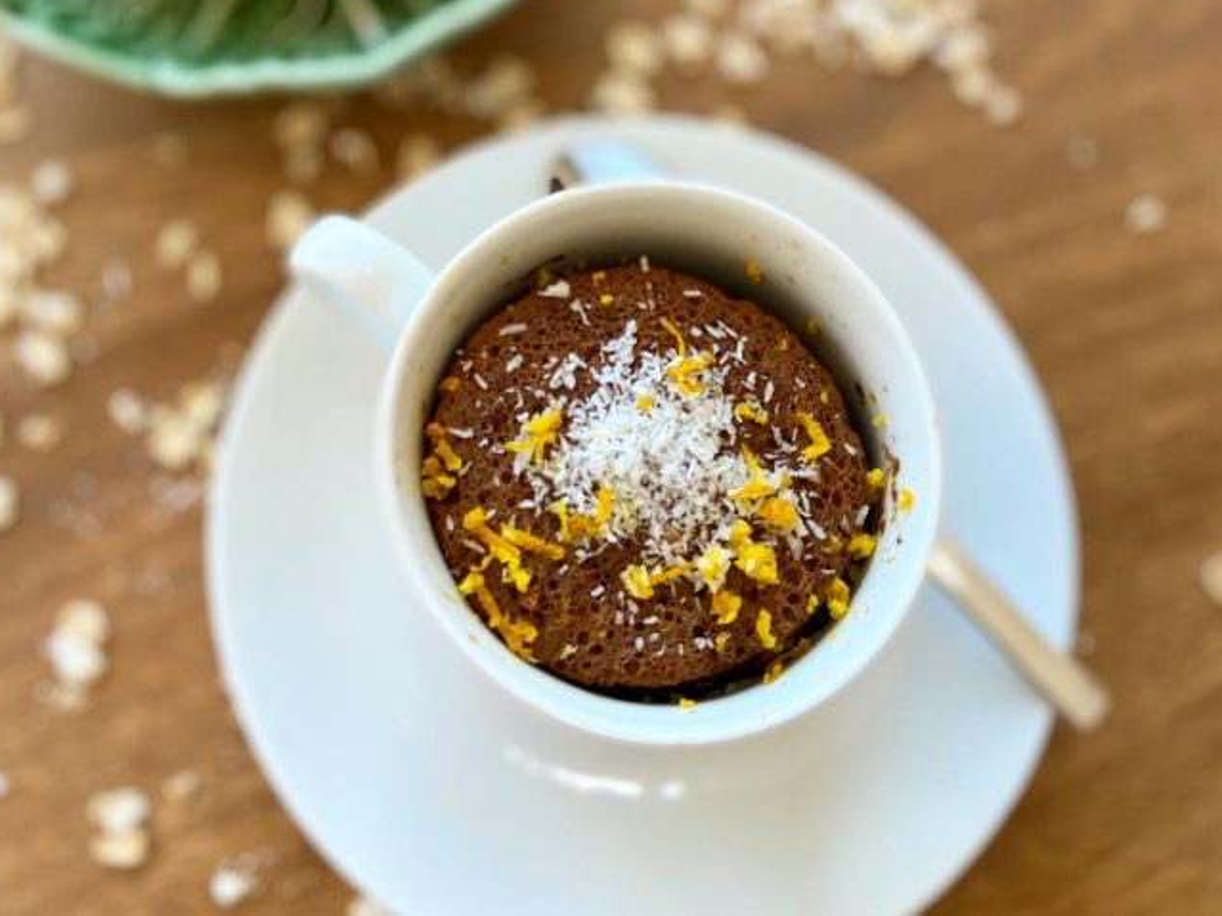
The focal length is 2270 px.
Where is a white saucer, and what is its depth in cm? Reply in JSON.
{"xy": [551, 785], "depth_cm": 39.2}
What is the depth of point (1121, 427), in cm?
46.4
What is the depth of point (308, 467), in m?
0.409
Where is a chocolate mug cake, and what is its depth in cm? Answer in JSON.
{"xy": [647, 482], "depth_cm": 34.9}
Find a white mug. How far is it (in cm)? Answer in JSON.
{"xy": [704, 253], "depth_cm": 37.3}
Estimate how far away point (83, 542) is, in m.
0.450
